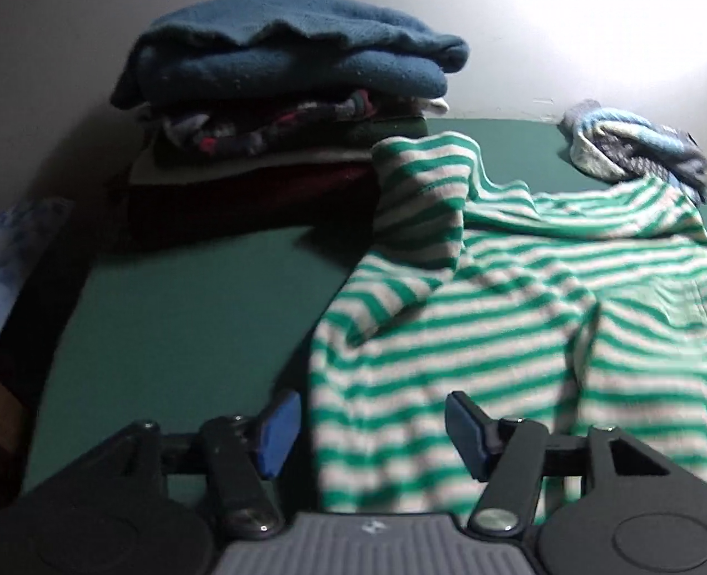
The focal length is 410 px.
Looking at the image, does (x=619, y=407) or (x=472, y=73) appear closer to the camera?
(x=619, y=407)

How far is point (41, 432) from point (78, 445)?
0.034 m

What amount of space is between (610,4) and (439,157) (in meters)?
0.491

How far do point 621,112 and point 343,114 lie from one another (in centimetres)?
38.6

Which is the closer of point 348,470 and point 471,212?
point 348,470

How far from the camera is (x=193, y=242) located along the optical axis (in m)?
0.315

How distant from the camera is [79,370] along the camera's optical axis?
0.740 feet

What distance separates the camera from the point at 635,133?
38.8 cm

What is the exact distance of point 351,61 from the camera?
0.248 metres

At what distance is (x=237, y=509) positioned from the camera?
2.45 inches

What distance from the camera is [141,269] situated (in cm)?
29.4

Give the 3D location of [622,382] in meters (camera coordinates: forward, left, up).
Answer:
(0.185, -0.144, -0.050)

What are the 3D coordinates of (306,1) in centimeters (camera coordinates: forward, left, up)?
(30.6, 4.5, 25.6)

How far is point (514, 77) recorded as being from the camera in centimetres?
49.8

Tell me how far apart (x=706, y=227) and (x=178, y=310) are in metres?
0.558

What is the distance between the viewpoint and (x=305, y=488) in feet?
0.591

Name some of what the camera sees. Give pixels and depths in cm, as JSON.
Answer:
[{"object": "green-and-white striped shirt", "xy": [531, 330], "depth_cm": 24.8}]

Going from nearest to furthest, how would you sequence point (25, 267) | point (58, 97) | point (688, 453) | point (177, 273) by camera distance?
1. point (688, 453)
2. point (177, 273)
3. point (25, 267)
4. point (58, 97)
